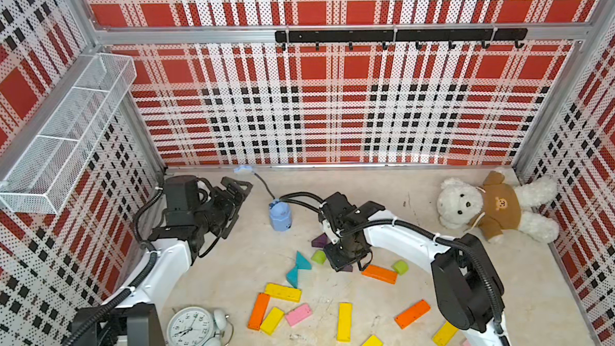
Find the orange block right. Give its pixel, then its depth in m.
(407, 317), 0.908 m
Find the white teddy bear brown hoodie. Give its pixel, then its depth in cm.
(462, 205), 102.9 cm
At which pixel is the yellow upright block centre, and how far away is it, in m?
(345, 333), 0.882 m
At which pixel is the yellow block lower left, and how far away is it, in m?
(275, 316), 0.909 m
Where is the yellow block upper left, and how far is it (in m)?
(290, 294), 0.942 m
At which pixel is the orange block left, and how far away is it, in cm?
(261, 303), 93.5 cm
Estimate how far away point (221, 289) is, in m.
0.974
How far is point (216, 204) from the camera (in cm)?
79.5
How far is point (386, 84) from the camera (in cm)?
105.8
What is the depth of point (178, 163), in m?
1.262
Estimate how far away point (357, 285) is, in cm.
97.4
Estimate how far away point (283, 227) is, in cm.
107.2
